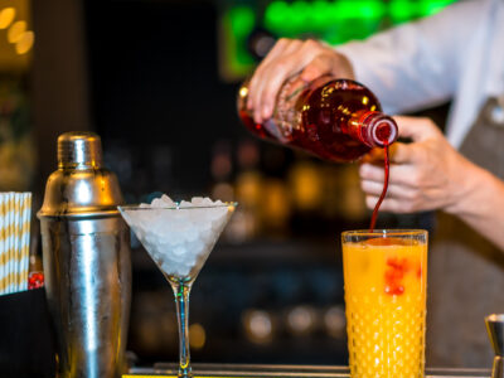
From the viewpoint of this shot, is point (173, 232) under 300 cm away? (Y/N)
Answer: Y.
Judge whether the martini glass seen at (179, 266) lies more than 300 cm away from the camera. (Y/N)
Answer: N.
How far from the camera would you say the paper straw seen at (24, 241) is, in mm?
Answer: The camera is 1389 mm from the paper straw seen at (24, 241).
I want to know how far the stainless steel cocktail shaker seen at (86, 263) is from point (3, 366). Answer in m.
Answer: About 0.122 m.
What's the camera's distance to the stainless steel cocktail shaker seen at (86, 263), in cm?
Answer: Approximately 137.0 cm.
